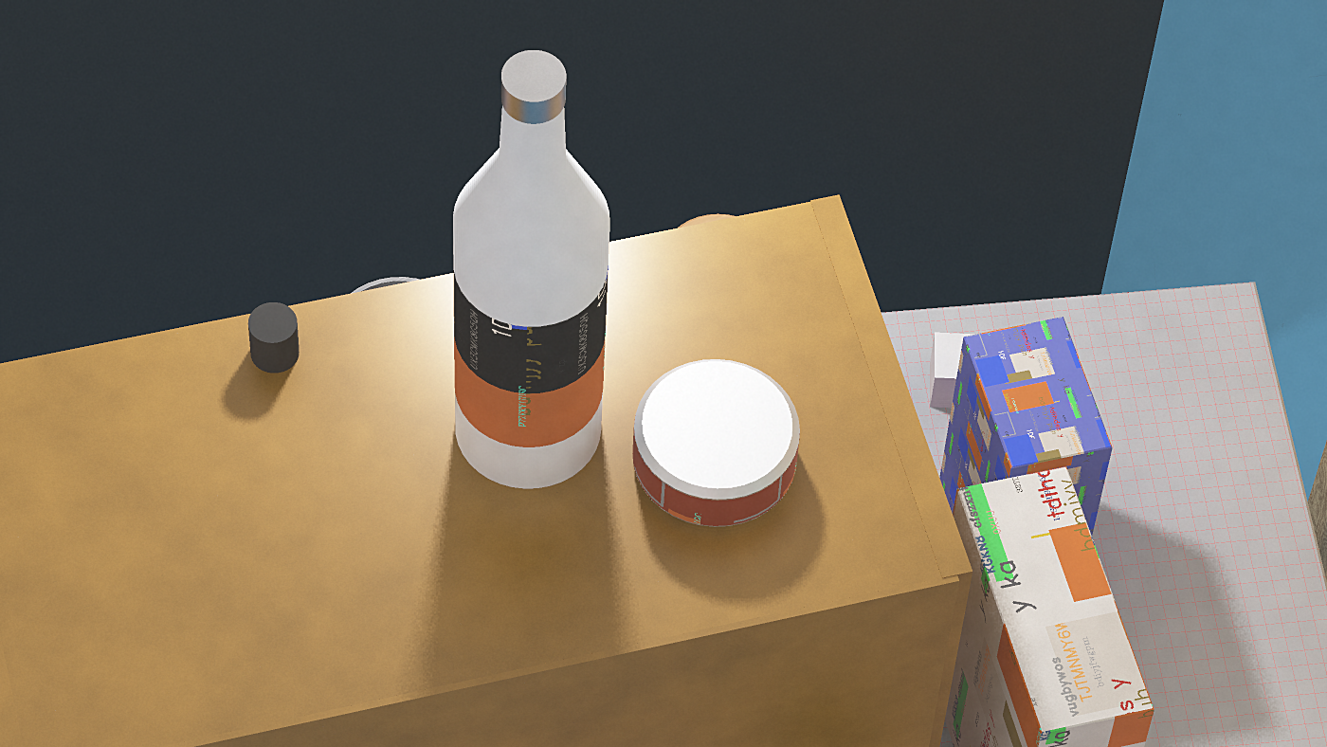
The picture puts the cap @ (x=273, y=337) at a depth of 2.21 m.
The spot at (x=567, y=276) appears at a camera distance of 2.04 m.
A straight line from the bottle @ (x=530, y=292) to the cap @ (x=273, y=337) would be 0.21 m long.
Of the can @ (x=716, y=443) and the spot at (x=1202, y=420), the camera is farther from the spot at (x=1202, y=420).
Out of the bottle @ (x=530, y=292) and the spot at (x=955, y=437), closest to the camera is the bottle @ (x=530, y=292).
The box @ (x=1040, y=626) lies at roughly 2.31 m from the camera.
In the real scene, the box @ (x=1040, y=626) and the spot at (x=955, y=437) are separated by 0.23 m, point to point.
